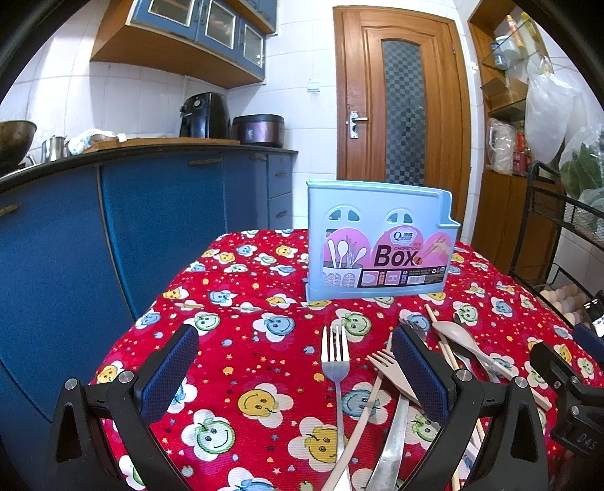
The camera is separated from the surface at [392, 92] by 106 cm.
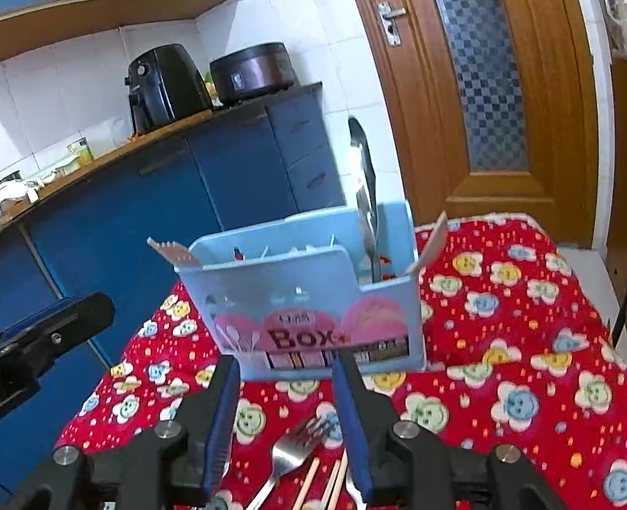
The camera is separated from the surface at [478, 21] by 95 cm.
